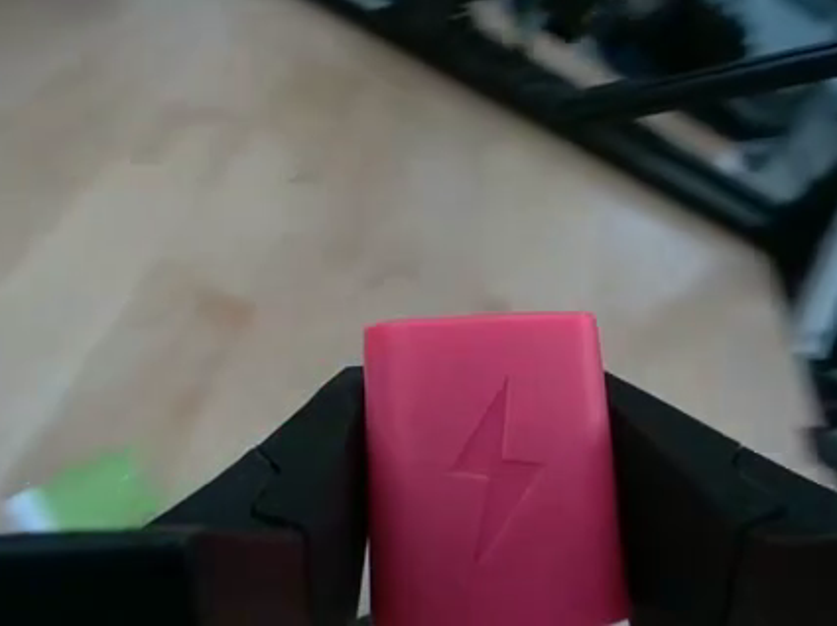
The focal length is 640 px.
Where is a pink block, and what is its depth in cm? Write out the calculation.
Location: (491, 459)
Endpoints: (369, 476), (613, 467)
Apparent size = sqrt((613 - 369)^2 + (476 - 467)^2) = 244 px
Actual size: about 3.0 cm
Depth = focal length * actual size / apparent size = 640 * 3.0 / 244 = 7.9 cm
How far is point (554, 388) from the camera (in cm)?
7.9
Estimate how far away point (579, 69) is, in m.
0.584
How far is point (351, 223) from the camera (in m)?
0.352
